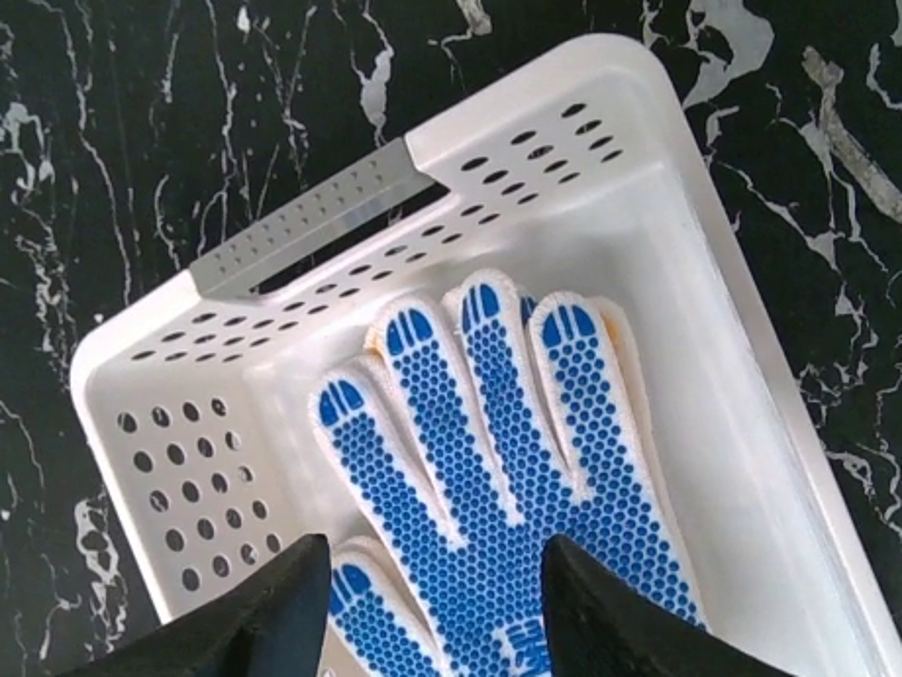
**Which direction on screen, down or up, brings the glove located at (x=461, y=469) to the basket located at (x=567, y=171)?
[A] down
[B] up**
B

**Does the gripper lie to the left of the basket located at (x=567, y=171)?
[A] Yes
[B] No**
A

